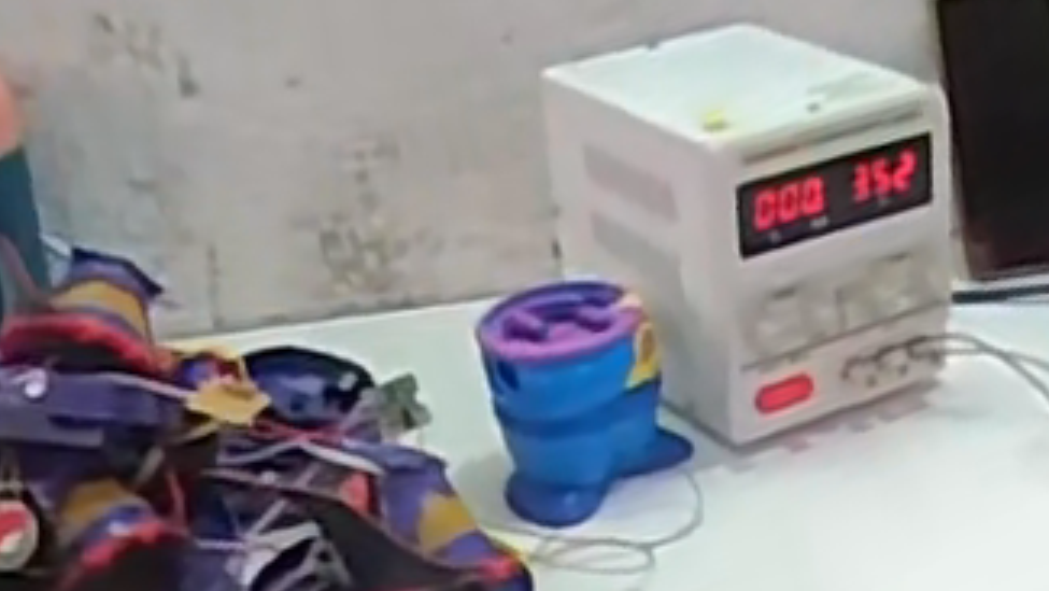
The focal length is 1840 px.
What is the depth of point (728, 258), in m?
0.86
